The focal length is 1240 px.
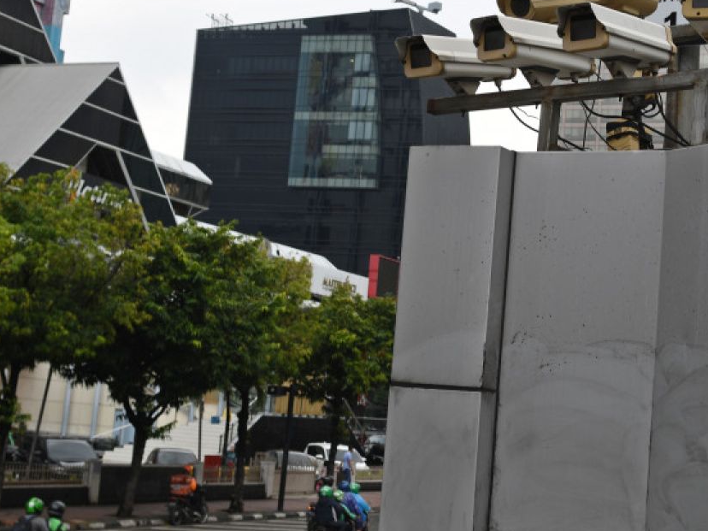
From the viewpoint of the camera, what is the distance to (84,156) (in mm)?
61649

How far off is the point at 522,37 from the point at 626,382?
5.66 feet

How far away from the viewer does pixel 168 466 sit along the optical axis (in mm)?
38814

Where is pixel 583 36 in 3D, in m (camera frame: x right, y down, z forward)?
(1.06, -1.06, 5.77)

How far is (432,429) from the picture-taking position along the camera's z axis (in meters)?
5.60

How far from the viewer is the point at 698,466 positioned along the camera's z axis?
5.05 meters

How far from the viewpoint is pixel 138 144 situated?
214 ft

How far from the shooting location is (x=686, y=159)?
5369 millimetres

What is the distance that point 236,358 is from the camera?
32.0m

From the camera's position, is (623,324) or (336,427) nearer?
(623,324)

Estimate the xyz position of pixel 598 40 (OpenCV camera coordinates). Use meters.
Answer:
(1.12, -1.03, 5.72)

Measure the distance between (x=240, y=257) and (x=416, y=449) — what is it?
88.6ft

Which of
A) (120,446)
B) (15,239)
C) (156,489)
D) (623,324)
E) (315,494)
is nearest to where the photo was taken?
(623,324)

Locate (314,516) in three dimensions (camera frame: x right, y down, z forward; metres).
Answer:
(-0.86, 5.39, 26.55)

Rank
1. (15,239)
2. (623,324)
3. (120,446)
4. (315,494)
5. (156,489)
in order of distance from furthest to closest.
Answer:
(120,446) > (315,494) > (156,489) > (15,239) > (623,324)

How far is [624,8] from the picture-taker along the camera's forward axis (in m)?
6.10

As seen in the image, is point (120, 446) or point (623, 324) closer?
point (623, 324)

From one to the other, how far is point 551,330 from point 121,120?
200 feet

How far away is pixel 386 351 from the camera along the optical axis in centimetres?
4650

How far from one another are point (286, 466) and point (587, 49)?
35845 mm

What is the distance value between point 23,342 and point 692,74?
23.4 m

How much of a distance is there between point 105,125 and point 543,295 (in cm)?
5980

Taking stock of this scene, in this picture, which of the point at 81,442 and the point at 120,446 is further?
the point at 120,446
